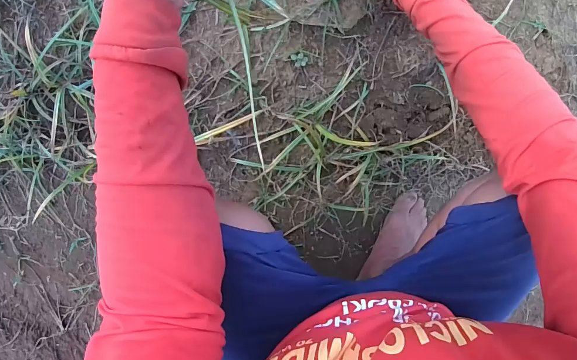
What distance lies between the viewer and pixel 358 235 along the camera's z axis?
2.334ft

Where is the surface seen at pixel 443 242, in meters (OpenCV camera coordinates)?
(0.197, 0.085, 0.434)

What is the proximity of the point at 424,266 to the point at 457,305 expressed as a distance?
0.086 meters

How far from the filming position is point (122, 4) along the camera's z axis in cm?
18.6

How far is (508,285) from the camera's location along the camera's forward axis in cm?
41.7

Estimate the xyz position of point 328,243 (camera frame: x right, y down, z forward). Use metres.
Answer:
(0.077, 0.126, 0.703)

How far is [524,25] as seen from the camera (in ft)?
1.647

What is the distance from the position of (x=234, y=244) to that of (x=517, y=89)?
0.306m

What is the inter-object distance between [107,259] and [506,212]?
1.400ft

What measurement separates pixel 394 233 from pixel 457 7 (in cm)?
46.6

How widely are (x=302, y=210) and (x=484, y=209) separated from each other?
1.150 feet

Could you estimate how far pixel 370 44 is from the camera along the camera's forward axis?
1.706 ft

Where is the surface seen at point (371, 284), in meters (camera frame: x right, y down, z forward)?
(0.110, 0.143, 0.469)

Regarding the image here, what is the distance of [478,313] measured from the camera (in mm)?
449

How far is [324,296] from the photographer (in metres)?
0.426

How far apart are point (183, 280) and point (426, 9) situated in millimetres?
341

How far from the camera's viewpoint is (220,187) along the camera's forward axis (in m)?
0.636

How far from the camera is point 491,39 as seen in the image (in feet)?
0.990
